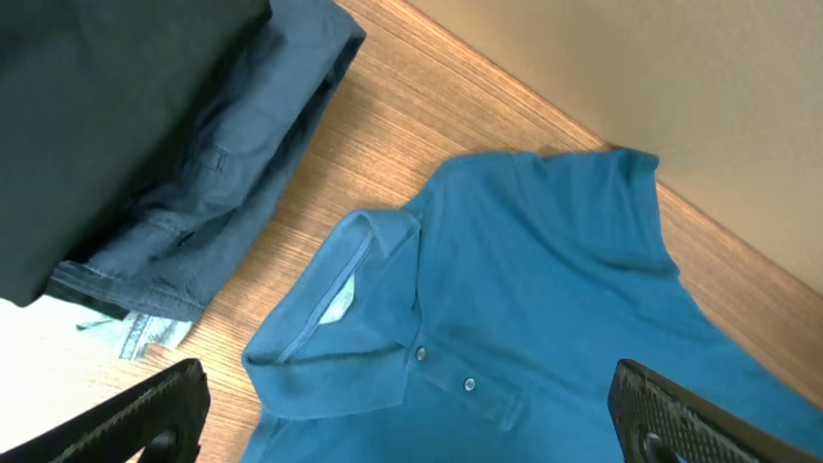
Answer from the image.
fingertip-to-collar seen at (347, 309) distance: 10.8 inches
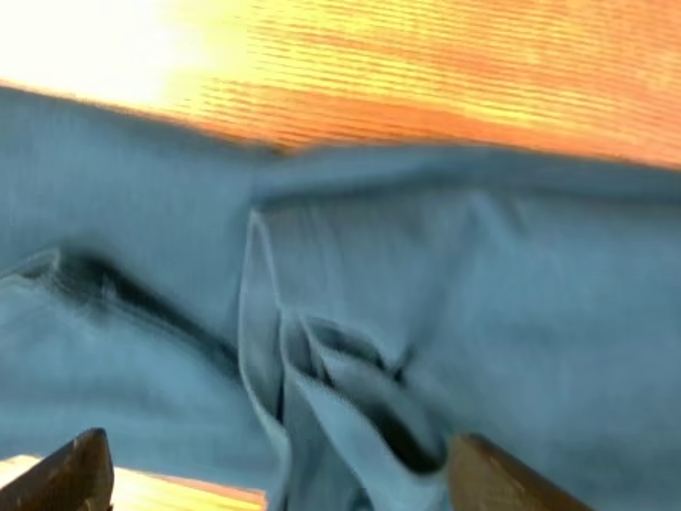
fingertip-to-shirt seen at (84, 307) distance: 6.2 inches
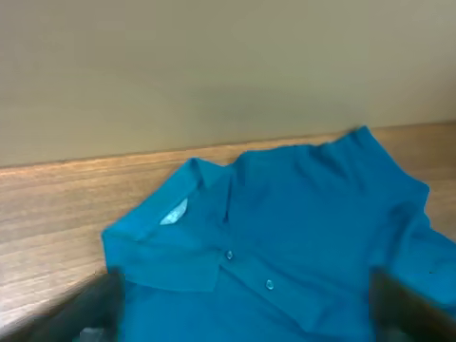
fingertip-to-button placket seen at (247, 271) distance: 11.7 inches
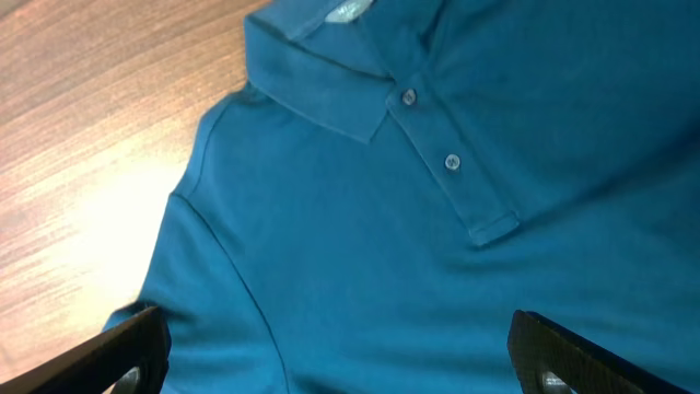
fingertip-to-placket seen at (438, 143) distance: 8.3 inches
